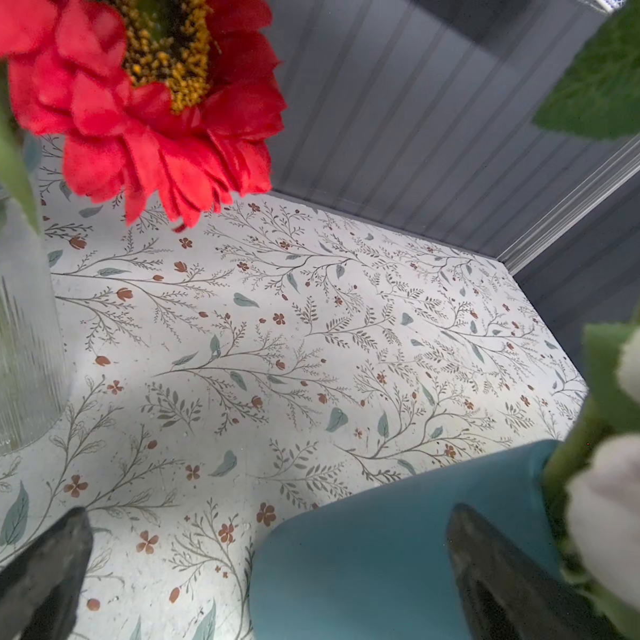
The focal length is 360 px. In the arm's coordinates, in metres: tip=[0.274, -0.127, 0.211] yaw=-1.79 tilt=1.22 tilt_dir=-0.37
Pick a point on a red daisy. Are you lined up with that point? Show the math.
Red daisy: at (154, 100)
Where the gripper would land if lowered straight down: (147, 609)
Offset right in the image ≈ -0.052 m
Offset up in the image ≈ 0.067 m
Image right, in the arm's axes = (cos(yaw), sin(yaw)) = (cos(-1.79), sin(-1.79)) = (-0.217, -0.976)
Image up, in the arm's axes = (-sin(yaw), cos(yaw)) = (0.976, -0.217)
Move = offset right × image right + offset up × image up = -0.052 × (-0.217, -0.976) + 0.067 × (0.976, -0.217) = (0.077, 0.036) m
New position = tip + move = (0.274, -0.127) + (0.077, 0.036) = (0.351, -0.091) m
Distance to move = √(0.077² + 0.036²) = 0.085 m
Lined up (within 0.02 m)? 0.085 ≥ 0.02, so no
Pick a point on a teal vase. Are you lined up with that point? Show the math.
Teal vase: at (365, 566)
Where the gripper would land if lowered straight down: (147, 609)
Offset right in the image ≈ 0.075 m
Offset up in the image ≈ 0.005 m
Image right, in the arm's axes = (cos(yaw), sin(yaw)) = (cos(-1.79), sin(-1.79)) = (-0.217, -0.976)
Image up, in the arm's axes = (-sin(yaw), cos(yaw)) = (0.976, -0.217)
Move = offset right × image right + offset up × image up = 0.075 × (-0.217, -0.976) + 0.005 × (0.976, -0.217) = (-0.011, -0.074) m
New position = tip + move = (0.274, -0.127) + (-0.011, -0.074) = (0.263, -0.201) m
Distance to move = √((-0.011)² + (-0.074)²) = 0.075 m
Lined up (within 0.02 m)? 0.075 ≥ 0.02, so no
